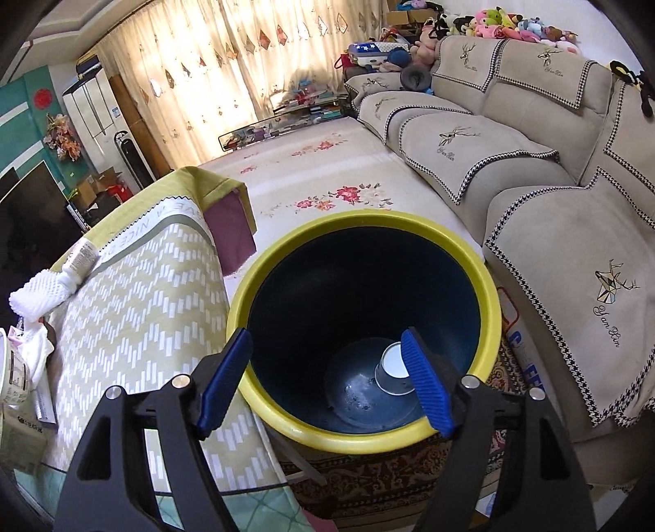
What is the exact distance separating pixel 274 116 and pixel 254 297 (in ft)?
8.230

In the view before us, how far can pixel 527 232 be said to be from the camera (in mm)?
481

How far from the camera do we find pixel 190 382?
0.223 feet

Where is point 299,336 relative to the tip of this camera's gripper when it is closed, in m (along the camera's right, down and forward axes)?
(-0.034, 0.048, 0.173)

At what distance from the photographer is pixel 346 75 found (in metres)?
1.723

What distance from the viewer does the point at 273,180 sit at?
1.435 m

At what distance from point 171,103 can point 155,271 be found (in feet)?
9.188

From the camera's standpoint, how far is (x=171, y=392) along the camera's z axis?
6.2 centimetres

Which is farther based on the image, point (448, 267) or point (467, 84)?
point (467, 84)

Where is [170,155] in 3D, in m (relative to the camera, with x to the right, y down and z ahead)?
(-1.750, -1.275, 2.253)

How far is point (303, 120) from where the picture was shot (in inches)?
81.24

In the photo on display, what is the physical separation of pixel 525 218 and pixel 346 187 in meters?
0.862

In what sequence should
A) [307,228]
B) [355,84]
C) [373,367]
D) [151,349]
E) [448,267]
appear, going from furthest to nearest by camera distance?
1. [355,84]
2. [373,367]
3. [307,228]
4. [448,267]
5. [151,349]

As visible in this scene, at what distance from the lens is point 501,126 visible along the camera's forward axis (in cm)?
82.1

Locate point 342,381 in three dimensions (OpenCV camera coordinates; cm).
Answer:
(2.9, 19.1, 39.3)

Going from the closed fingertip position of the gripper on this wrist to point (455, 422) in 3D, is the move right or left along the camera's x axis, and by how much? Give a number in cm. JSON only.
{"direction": "right", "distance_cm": 3.7}

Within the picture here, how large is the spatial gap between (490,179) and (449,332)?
651 millimetres

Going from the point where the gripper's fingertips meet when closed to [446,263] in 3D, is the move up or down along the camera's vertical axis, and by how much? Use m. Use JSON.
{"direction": "up", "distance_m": 0.041}

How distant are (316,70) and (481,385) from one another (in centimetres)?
285.8

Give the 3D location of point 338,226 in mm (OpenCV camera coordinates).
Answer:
(14, -45, 274)

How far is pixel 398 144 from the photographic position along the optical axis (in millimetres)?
1196

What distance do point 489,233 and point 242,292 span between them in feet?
2.346

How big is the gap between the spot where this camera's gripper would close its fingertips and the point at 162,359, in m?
0.124

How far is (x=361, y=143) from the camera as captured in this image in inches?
60.47

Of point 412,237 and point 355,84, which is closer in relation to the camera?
point 412,237

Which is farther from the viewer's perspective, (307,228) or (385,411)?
(385,411)

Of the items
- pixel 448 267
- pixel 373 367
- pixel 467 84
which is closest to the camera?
pixel 448 267
